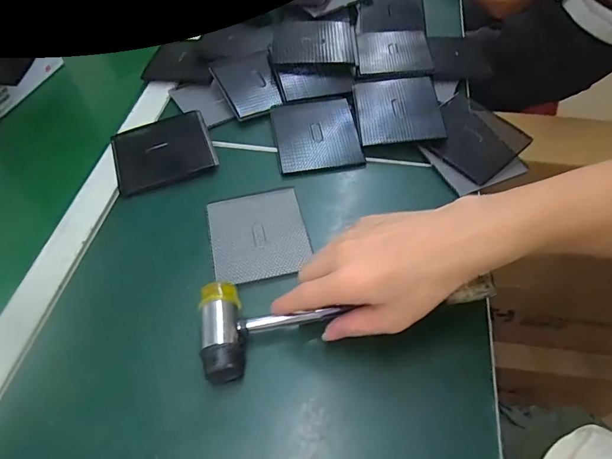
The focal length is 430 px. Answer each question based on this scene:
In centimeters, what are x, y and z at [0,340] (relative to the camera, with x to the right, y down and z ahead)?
(-27.4, 10.0, 38.3)

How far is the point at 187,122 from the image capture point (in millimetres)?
532

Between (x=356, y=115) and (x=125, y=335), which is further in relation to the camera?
(x=356, y=115)

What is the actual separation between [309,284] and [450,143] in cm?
27.3

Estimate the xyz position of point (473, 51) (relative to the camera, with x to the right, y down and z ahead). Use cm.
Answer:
(39.2, -41.5, 100.0)

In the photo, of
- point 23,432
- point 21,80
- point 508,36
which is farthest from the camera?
point 508,36

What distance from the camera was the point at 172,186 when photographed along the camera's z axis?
19.07 inches

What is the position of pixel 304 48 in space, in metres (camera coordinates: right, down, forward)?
(-0.002, -0.248, 0.586)

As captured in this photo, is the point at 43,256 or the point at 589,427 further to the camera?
the point at 589,427

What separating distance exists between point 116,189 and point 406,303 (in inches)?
13.70

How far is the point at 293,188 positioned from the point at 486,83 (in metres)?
0.797

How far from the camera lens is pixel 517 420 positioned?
513mm

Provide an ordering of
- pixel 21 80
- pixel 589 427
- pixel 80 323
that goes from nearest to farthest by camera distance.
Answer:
1. pixel 80 323
2. pixel 589 427
3. pixel 21 80

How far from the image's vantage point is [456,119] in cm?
51.3

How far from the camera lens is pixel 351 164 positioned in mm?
497

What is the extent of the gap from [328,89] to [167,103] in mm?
213

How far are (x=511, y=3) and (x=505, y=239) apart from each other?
0.807 meters

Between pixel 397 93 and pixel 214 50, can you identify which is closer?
pixel 397 93

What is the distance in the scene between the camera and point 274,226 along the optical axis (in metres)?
0.447

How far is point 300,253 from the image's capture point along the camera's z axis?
429 mm

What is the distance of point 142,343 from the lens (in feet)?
1.269

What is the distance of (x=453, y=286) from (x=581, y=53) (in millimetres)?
863

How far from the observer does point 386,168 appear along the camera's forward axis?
49.3 centimetres
